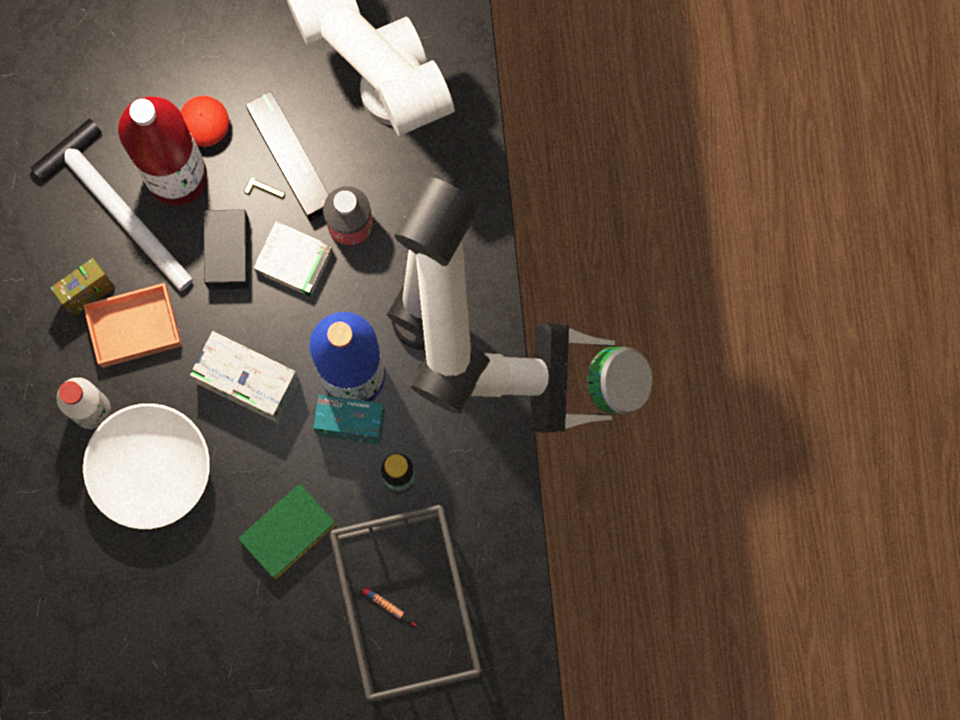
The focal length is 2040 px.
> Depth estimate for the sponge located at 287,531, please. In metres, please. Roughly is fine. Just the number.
2.8
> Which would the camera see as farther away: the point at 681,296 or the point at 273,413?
point at 681,296
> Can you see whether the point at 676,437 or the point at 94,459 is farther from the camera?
point at 676,437
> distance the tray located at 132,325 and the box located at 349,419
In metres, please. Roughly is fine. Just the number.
0.4
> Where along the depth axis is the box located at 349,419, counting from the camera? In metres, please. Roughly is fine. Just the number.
2.8
